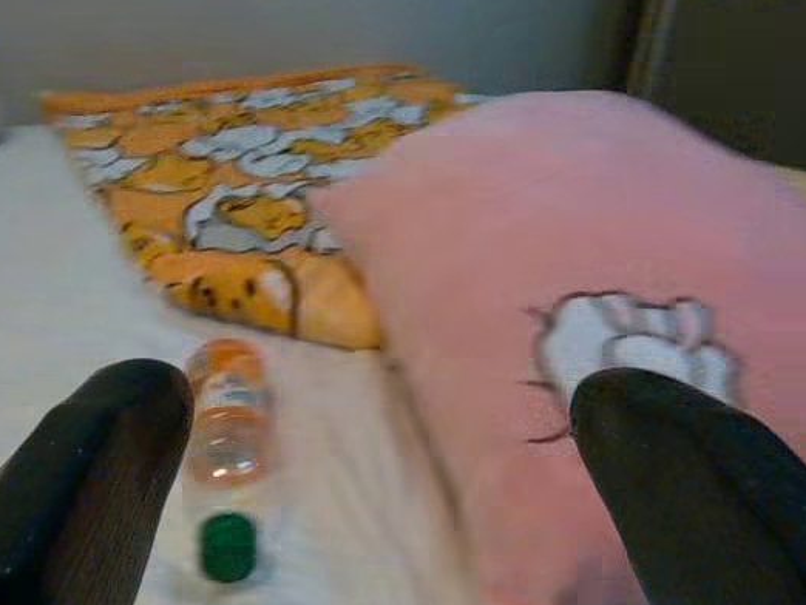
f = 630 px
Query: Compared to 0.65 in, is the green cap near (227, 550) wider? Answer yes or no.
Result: yes
